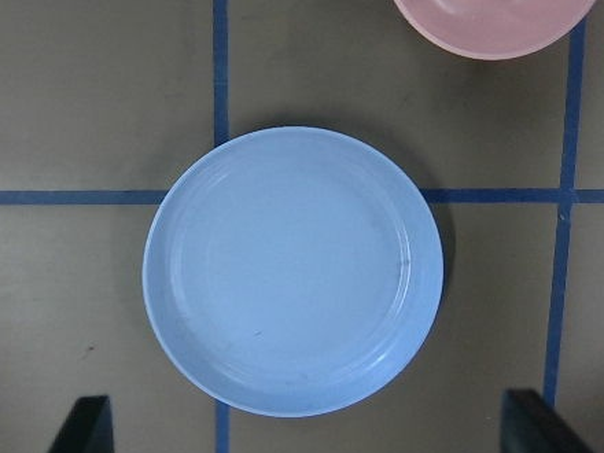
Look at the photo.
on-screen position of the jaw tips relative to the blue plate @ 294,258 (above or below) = below
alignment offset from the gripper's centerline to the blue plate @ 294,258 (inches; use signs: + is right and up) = [0.6, -1.3]
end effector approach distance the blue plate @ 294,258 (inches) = 11.2
